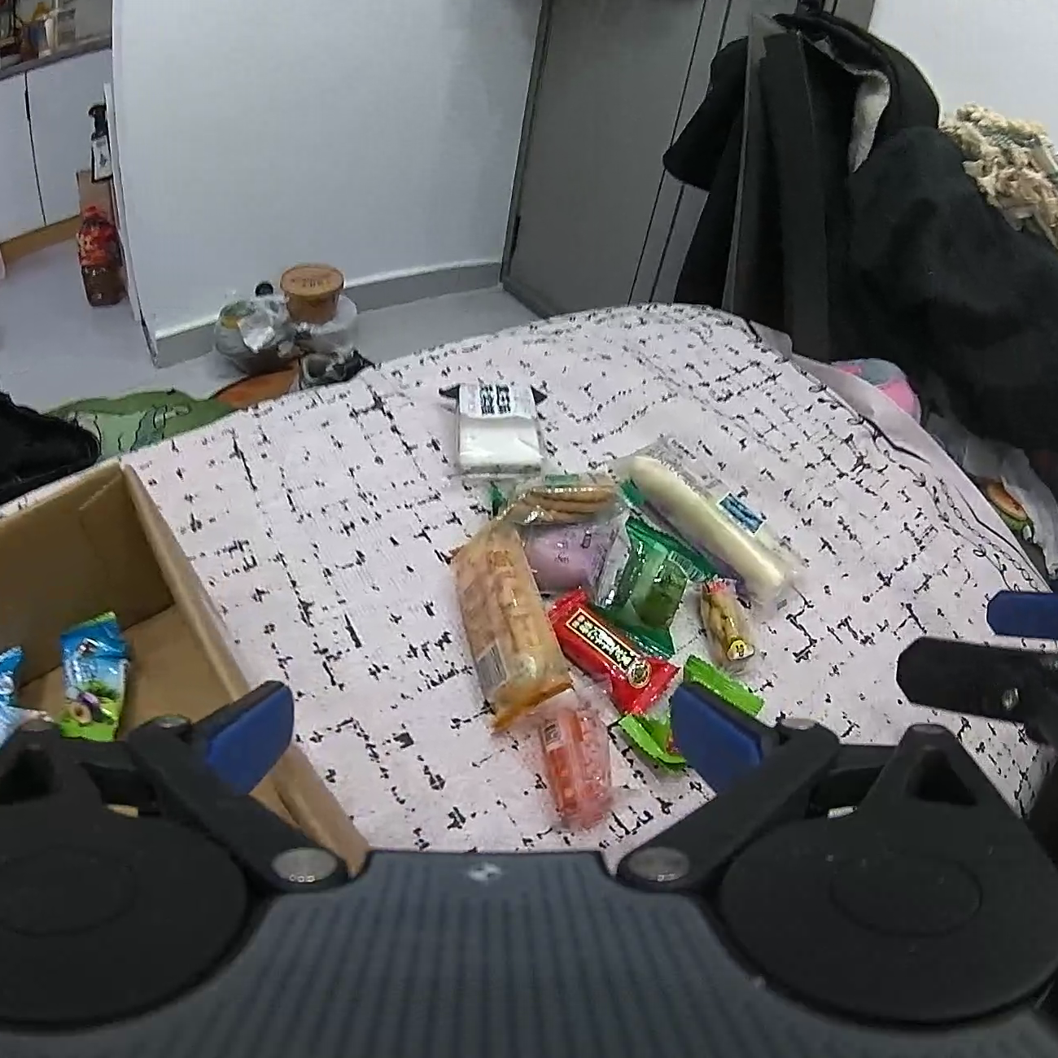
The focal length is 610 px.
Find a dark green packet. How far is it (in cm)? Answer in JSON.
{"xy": [644, 583], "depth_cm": 29.7}
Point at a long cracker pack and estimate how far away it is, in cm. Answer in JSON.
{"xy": [507, 627], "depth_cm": 26.7}
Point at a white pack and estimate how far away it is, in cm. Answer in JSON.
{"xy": [496, 422], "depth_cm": 37.1}
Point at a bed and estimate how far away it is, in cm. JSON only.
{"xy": [343, 519], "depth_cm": 34.5}
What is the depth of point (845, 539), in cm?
34.5
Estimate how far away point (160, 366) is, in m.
1.186
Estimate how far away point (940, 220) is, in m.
0.356
